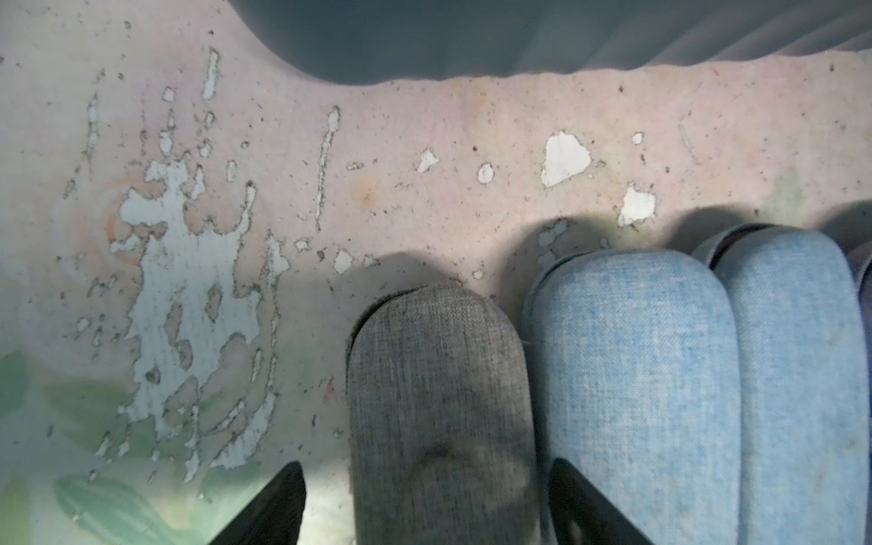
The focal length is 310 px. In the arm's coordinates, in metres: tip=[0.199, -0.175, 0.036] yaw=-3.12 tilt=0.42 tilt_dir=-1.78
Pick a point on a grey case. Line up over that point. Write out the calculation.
Grey case: at (438, 401)
Where the gripper would land: (427, 462)
Offset right in the image ≈ 0.002 m
Offset up in the image ≈ 0.020 m
Image right, in the arm's axes = (cos(yaw), sin(yaw)) = (cos(-3.12), sin(-3.12)) = (-1.000, -0.022)
Image up, in the arm's axes = (-sin(yaw), cos(yaw)) = (0.022, -1.000)
Move = offset right × image right + offset up × image up = 0.002 × (-1.000, -0.022) + 0.020 × (0.022, -1.000) = (-0.002, -0.020) m
Goal = tip + move = (0.199, -0.175) + (-0.002, -0.020) = (0.197, -0.195) m
Length of the move = √((-0.002)² + (-0.020)²) = 0.02010 m
Lined up before the move (within 0.02 m)? 0.02010 ≥ 0.02, so no
